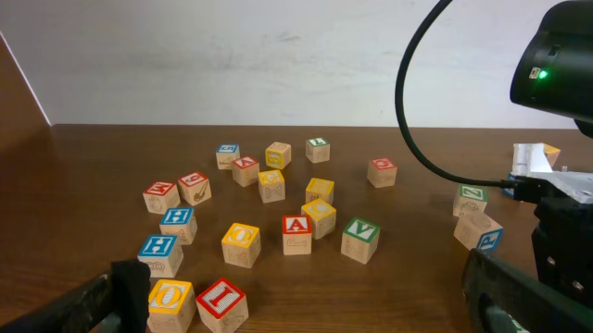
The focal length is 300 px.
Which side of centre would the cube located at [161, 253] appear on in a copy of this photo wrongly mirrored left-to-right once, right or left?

right

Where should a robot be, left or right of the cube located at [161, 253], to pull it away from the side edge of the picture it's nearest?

right

